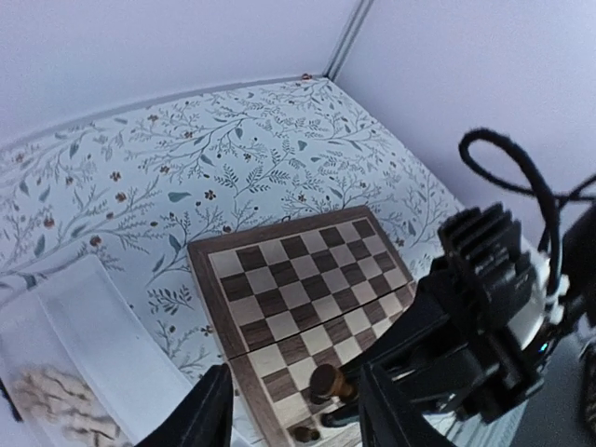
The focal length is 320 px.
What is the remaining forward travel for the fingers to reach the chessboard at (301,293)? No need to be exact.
9 inches

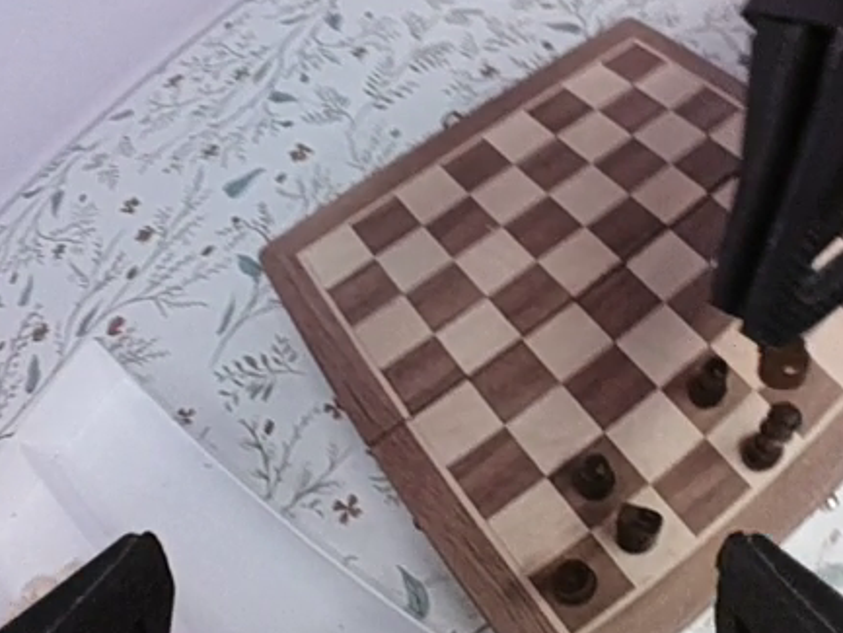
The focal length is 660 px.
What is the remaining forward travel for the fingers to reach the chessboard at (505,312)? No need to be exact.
8 inches

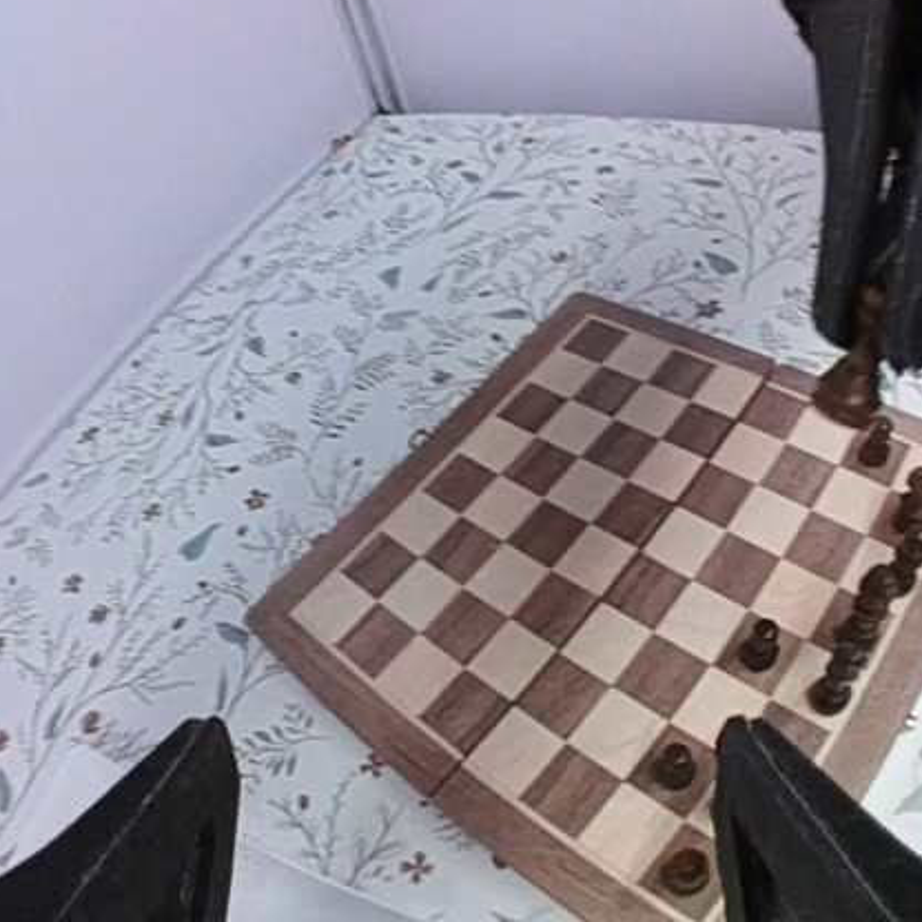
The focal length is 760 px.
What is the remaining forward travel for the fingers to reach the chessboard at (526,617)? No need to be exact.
7 inches

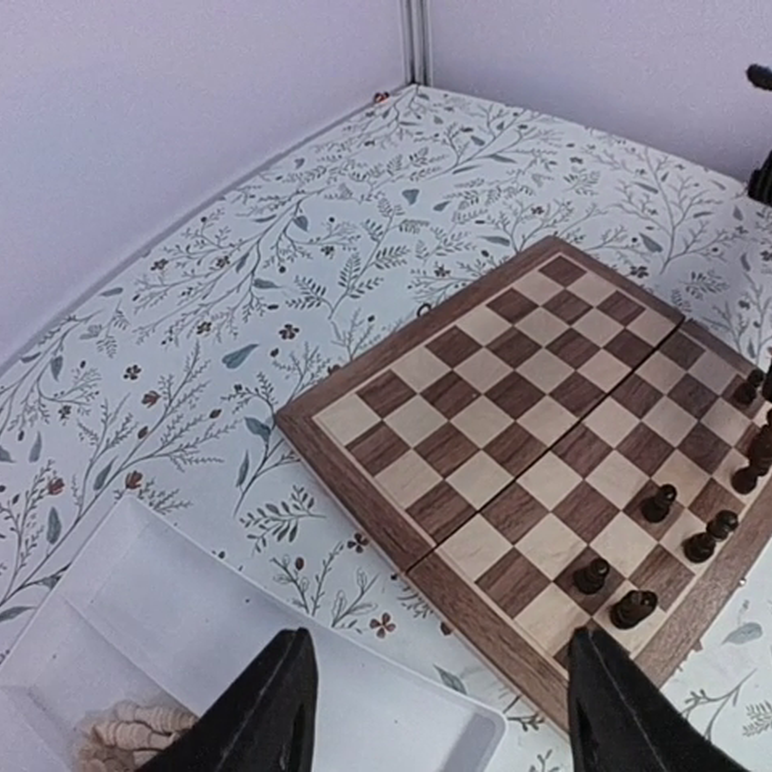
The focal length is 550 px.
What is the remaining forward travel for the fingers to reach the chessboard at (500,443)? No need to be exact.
9 inches

